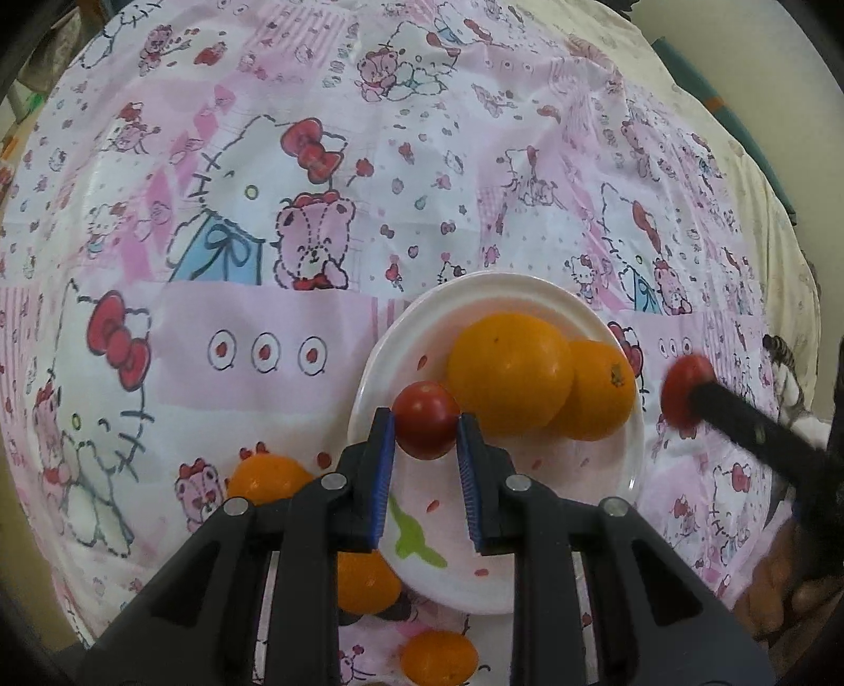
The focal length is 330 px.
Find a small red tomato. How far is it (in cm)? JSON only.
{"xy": [426, 413], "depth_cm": 11.7}
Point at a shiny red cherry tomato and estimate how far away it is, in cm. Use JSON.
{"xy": [692, 370], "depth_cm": 10.7}
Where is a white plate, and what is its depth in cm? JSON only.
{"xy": [587, 473], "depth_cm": 19.0}
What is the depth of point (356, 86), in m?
0.21
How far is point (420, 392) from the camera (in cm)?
12.1
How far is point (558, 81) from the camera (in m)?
0.27
